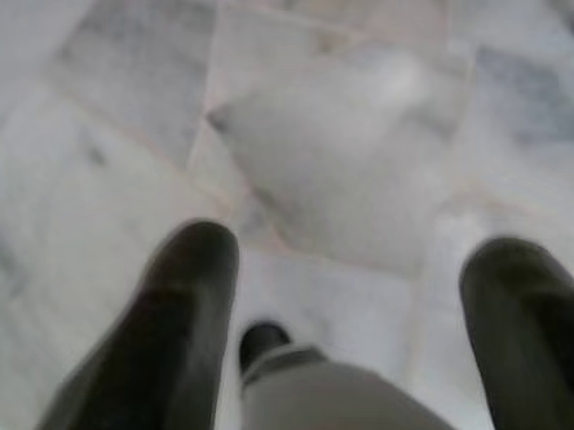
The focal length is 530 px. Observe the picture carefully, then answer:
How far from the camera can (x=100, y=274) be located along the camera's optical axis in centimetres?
65.6

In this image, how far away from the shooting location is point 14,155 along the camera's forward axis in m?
0.694

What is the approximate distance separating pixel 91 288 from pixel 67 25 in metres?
0.360

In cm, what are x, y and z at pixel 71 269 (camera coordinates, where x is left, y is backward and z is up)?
(26.5, -65.9, -6.7)

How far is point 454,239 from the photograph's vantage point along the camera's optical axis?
25.90 inches

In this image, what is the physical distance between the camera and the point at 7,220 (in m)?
0.675

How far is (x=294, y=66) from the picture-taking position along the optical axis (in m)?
0.710

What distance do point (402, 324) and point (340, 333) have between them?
0.253ft

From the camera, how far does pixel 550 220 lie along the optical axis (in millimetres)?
664

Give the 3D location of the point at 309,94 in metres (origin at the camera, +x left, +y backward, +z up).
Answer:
(-0.030, -0.701, 0.158)

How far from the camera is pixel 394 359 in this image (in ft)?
2.050

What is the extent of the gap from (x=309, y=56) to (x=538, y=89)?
0.314 metres

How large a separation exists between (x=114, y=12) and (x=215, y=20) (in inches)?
5.40

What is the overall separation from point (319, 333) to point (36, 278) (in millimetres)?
354

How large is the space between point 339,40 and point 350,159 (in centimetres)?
16.9

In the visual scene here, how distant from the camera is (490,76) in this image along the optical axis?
27.92 inches

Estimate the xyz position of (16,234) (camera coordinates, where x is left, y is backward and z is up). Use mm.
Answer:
(337, -671, -25)

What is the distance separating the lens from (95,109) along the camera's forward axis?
0.703 m
